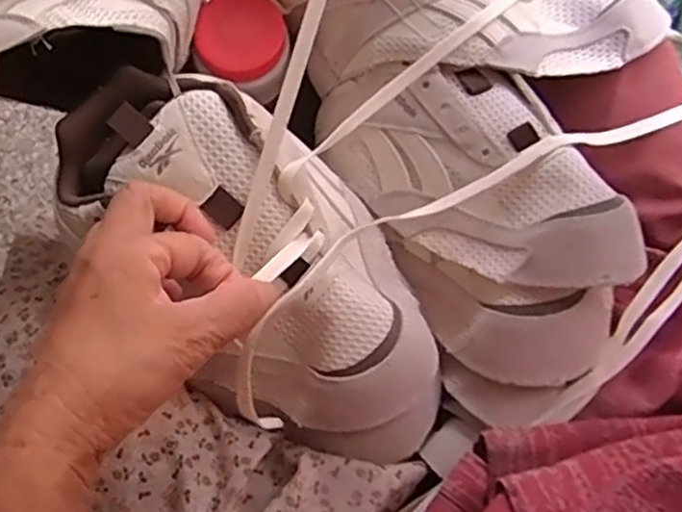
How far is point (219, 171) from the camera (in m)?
0.333
